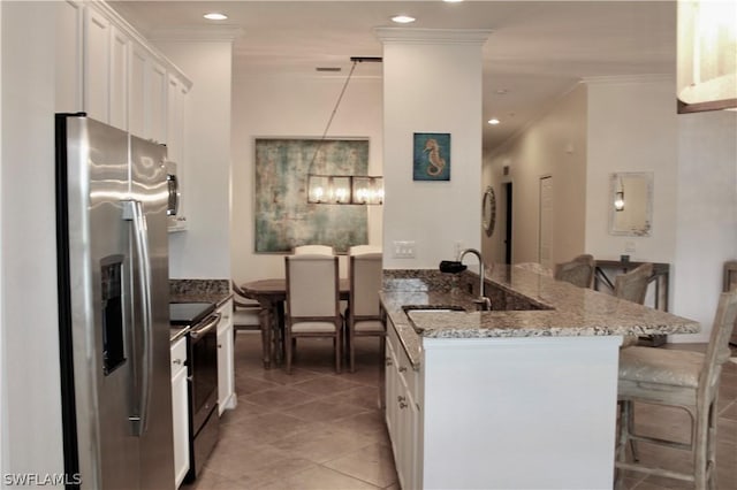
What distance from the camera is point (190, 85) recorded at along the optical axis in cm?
438

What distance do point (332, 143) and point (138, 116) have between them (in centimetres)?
380

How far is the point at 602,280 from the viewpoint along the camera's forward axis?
6.49m

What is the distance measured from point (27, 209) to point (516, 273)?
9.55 feet

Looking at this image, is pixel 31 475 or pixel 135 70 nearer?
pixel 31 475

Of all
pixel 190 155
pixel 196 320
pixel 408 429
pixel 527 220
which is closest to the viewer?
pixel 408 429

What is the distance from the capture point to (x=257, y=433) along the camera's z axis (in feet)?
13.1

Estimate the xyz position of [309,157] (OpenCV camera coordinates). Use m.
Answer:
(-0.67, -1.00, 6.97)

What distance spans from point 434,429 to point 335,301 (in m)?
3.32

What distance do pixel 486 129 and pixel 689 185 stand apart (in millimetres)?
4264

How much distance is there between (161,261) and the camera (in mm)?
2502

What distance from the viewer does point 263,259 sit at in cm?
701

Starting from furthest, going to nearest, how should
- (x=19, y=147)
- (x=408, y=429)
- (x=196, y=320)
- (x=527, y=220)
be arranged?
(x=527, y=220), (x=196, y=320), (x=408, y=429), (x=19, y=147)

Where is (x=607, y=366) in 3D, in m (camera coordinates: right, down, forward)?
(0.85, 0.43, 2.18)

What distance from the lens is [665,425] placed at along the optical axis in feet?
13.5

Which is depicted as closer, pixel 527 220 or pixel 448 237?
pixel 448 237

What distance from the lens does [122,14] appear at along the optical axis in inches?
161

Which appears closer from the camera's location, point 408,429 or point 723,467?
point 408,429

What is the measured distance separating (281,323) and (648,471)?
3886 millimetres

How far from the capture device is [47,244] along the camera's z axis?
1826 millimetres

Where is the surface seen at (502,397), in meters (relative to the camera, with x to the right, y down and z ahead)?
(0.47, 0.54, 2.16)

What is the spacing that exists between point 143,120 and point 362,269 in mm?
2569

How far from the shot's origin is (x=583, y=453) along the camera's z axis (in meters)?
2.20
